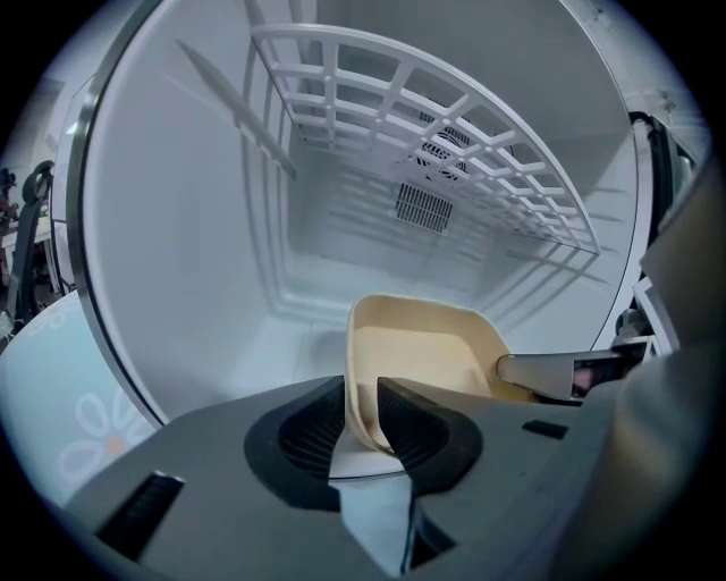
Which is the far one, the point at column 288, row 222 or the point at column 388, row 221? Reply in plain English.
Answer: Of the point at column 288, row 222 and the point at column 388, row 221, the one with the larger depth is the point at column 388, row 221.
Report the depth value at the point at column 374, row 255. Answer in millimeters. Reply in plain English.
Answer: The camera is separated from the point at column 374, row 255 by 243 millimetres.
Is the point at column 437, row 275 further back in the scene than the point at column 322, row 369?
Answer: yep
